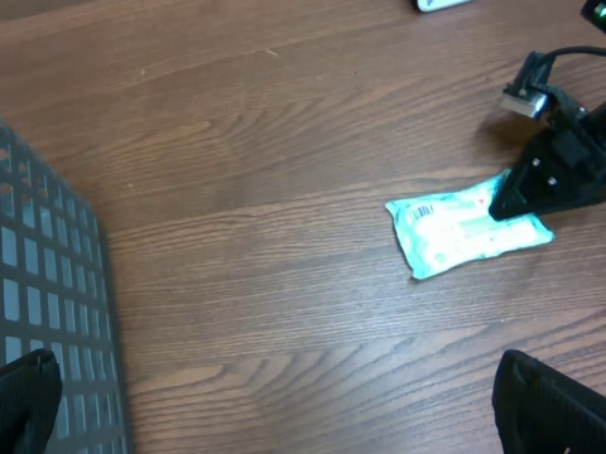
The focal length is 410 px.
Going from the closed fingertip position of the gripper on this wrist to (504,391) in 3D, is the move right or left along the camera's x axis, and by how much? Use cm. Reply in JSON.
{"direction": "right", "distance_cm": 5.2}

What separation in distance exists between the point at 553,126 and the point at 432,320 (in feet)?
0.643

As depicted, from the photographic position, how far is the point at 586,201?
36.3 cm

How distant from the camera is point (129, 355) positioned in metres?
0.408

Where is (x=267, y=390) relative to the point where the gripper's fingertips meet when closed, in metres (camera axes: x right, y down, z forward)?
(-0.026, 0.122, 0.294)

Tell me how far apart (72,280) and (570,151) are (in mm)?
414

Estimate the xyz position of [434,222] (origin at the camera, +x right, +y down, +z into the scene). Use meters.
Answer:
(0.131, -0.004, 0.421)

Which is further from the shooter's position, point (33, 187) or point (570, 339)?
point (570, 339)

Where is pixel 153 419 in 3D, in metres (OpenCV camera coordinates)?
(-0.146, 0.188, 0.387)

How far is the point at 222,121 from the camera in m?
0.489

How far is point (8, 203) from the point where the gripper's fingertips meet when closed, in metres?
0.258

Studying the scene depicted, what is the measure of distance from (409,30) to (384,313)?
344 millimetres

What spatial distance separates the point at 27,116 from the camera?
51.8cm

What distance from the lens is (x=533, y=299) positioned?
1.307ft

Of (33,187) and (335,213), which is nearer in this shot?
(33,187)

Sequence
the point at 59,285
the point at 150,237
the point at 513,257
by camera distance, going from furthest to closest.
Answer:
the point at 150,237 > the point at 513,257 > the point at 59,285

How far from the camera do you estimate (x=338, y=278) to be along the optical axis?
0.418 m

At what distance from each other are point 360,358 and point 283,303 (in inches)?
3.57

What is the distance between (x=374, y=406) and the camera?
37.8 centimetres

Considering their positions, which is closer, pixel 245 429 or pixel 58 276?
pixel 58 276

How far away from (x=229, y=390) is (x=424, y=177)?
0.970 ft

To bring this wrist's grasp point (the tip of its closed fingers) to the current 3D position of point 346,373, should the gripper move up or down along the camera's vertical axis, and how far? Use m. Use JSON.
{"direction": "down", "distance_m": 0.104}

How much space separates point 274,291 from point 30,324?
0.223 meters

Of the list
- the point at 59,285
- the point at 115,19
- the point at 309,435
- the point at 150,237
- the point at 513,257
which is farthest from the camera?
the point at 115,19

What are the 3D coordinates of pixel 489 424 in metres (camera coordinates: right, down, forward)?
(0.161, 0.172, 0.368)

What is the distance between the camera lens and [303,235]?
43.6 cm

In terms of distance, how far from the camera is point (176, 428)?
1.256ft
